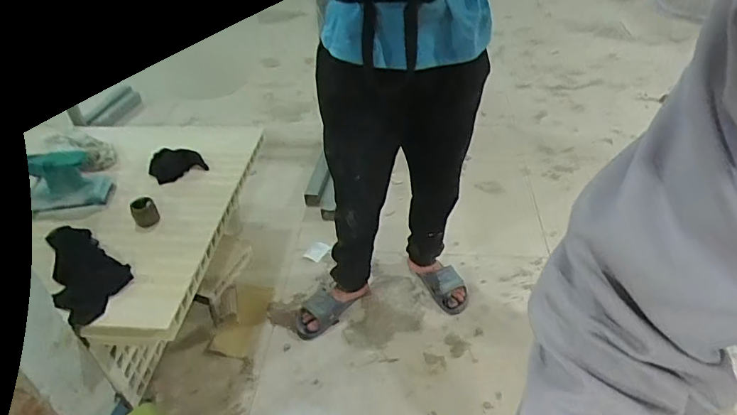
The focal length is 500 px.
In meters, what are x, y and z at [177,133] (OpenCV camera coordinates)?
(-0.582, -0.225, 1.520)

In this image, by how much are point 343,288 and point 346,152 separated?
49.0 centimetres

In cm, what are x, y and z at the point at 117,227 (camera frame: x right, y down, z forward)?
(-58.1, 4.7, 115.2)

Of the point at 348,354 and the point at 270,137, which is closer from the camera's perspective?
the point at 348,354

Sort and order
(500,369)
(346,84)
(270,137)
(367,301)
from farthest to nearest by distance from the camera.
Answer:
1. (270,137)
2. (367,301)
3. (500,369)
4. (346,84)

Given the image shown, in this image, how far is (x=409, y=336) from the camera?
133.0 centimetres

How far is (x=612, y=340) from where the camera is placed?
0.260 meters

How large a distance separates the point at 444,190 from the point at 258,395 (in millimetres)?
692

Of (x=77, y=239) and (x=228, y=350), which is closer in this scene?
(x=77, y=239)

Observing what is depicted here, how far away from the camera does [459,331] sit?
4.415 ft

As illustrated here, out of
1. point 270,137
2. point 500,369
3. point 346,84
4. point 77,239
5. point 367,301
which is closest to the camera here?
point 346,84

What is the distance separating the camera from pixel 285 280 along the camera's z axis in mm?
1489

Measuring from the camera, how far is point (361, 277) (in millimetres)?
1384

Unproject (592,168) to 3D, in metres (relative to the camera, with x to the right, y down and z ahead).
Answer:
(0.906, -0.159, 2.014)

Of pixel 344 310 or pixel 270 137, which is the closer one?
pixel 344 310

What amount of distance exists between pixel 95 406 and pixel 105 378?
0.062 metres

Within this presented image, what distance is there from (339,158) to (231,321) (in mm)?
608

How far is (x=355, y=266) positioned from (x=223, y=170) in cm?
43.7

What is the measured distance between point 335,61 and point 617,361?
0.733 metres

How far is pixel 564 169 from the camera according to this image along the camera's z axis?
6.327ft

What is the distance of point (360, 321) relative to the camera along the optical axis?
1.363 m

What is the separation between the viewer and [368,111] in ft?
3.208

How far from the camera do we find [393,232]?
1626mm
